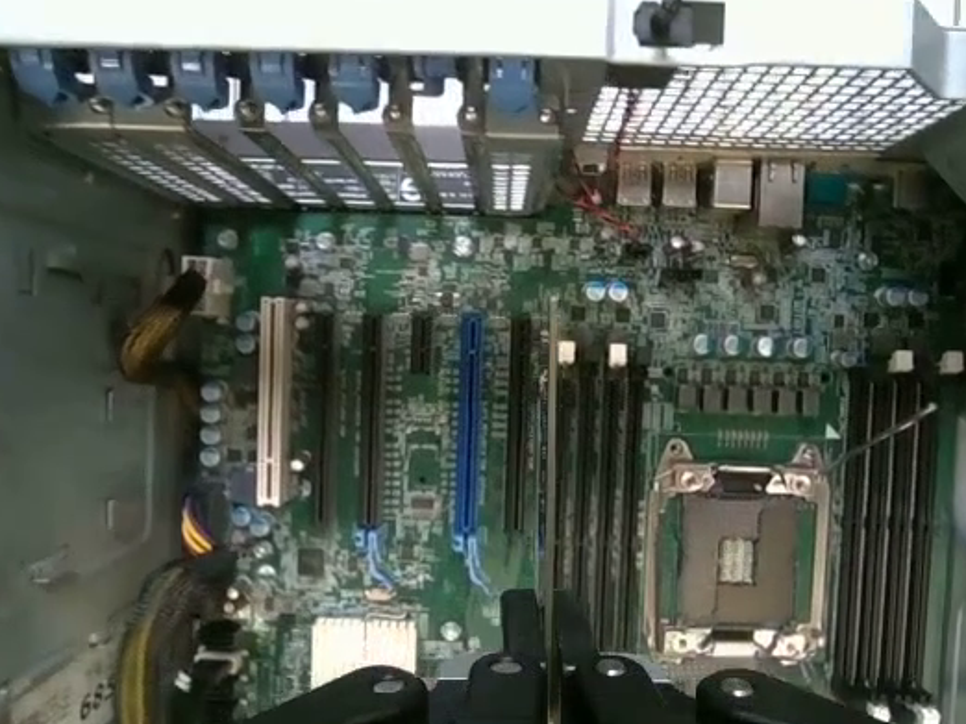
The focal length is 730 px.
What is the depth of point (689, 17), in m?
0.156
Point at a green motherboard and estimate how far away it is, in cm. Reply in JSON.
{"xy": [717, 336], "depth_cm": 30.8}
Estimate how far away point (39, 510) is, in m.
0.219
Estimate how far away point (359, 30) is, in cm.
15.6
